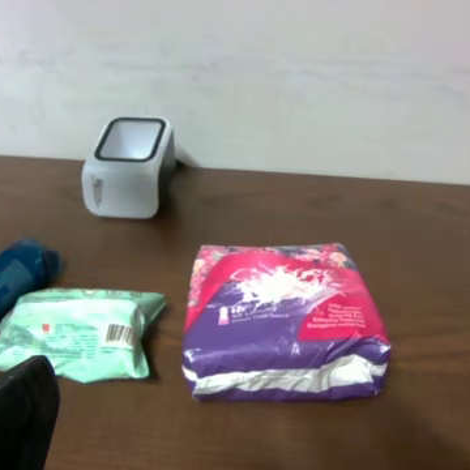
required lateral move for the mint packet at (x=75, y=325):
Left.
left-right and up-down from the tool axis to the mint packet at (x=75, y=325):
Left by 13 centimeters / down by 11 centimeters.
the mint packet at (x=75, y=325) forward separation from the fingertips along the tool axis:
17 centimeters.
